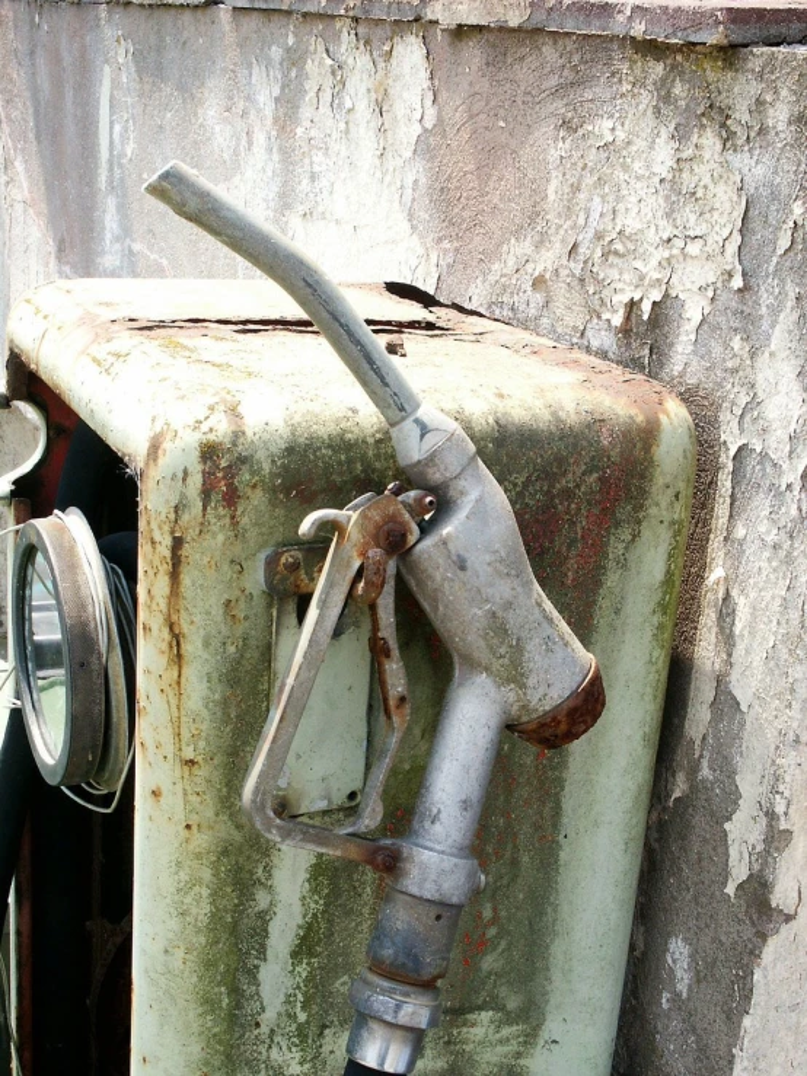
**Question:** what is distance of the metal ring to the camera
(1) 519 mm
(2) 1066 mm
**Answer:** (2) 1066 mm

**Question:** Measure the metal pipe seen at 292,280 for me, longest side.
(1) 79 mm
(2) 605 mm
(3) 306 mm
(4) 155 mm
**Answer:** (4) 155 mm

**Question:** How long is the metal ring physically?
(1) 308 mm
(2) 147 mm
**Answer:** (2) 147 mm

